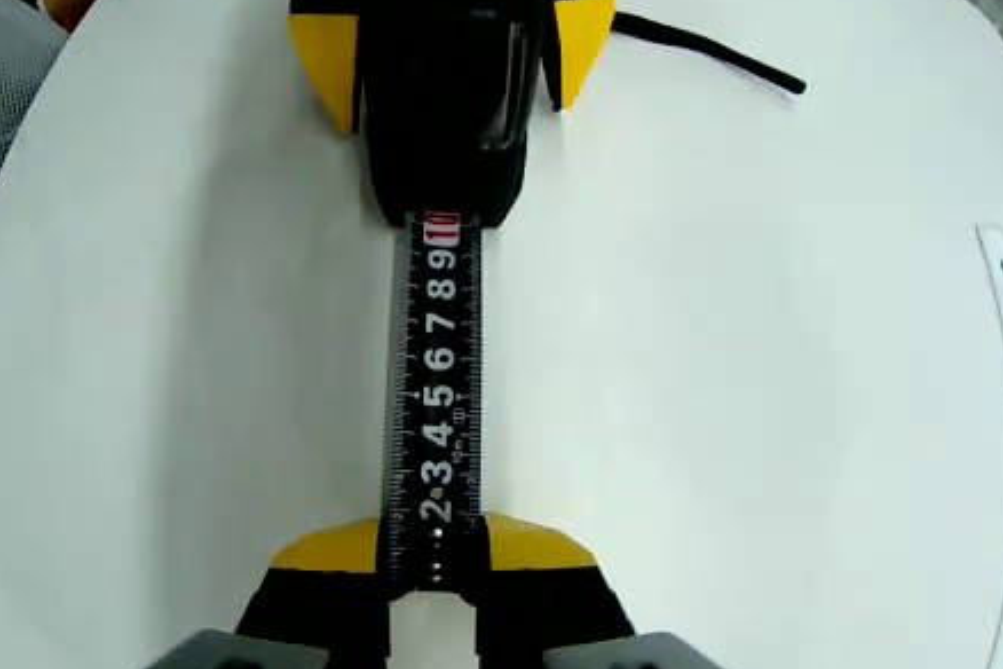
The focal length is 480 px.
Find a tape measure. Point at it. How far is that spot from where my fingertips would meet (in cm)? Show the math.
Where the fingertips would meet: pixel (452, 514), depth ~ 12.5 cm
Tape measure: pixel (429, 551), depth ~ 10.5 cm
Forward = object depth - fingertip depth = 10.5 - 12.5 = -2.0 cm
Right of the fingertips ~ -0.6 cm
Down from the fingertips ~ 0.0 cm
Total distance = sqrt(forward**2 + right**2 + down**2) = sqrt((-2.0)**2 + (-0.6)**2 + 0.0**2) = 2.1 cm
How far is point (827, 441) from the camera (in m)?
0.122
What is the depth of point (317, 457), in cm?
13.3
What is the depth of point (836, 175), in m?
0.158
